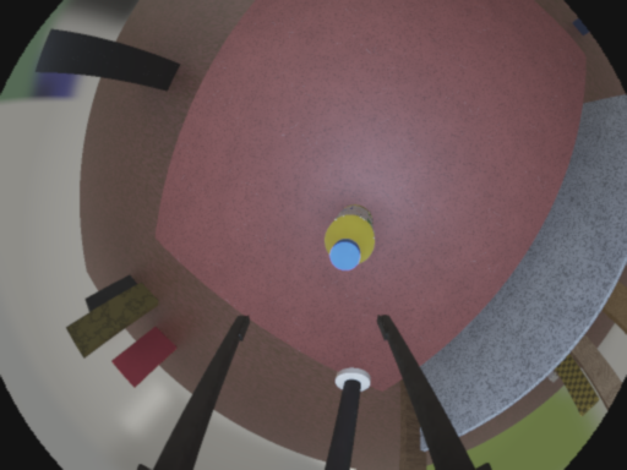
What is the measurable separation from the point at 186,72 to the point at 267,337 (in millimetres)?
2390

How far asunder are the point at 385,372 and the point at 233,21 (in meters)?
2.260

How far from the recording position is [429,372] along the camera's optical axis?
0.533 metres

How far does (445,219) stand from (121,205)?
2967mm

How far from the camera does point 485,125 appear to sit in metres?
0.250

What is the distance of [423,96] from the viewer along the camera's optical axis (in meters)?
0.269

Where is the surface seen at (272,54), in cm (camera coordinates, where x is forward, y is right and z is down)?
(30.5, -8.0, -35.1)

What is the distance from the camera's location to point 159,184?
1.547 metres

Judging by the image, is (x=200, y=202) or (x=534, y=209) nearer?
(x=534, y=209)

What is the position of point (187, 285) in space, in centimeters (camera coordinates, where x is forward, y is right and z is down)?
(177.3, -121.0, 49.0)

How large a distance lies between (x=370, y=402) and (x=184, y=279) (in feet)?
7.278

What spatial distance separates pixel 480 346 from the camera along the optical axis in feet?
1.340

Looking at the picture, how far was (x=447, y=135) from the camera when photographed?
0.278 metres

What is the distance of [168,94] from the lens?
129.2cm

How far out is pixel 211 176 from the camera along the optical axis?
40.7 centimetres

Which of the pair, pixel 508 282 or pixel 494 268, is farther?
pixel 508 282

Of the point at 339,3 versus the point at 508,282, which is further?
the point at 508,282
